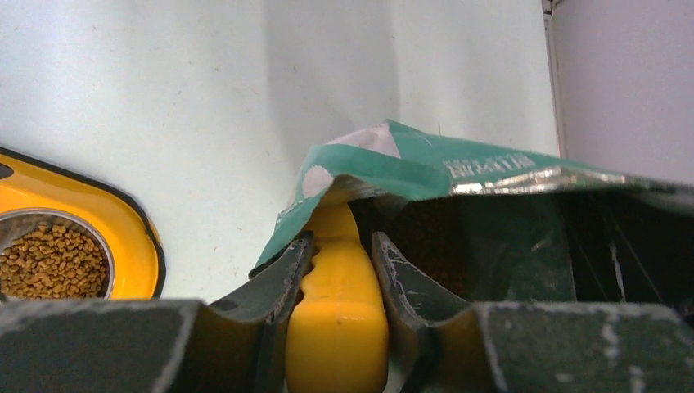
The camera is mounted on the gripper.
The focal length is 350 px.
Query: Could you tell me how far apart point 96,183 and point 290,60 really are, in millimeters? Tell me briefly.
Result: Looks like 290 millimetres.
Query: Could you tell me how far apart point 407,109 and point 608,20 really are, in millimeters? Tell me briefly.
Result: Looks like 417 millimetres.
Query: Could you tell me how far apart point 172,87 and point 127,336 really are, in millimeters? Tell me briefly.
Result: Looks like 484 millimetres.
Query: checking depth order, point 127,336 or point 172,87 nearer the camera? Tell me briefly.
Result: Point 127,336 is the nearer one.
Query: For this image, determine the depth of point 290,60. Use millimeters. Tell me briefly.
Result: 496 millimetres.
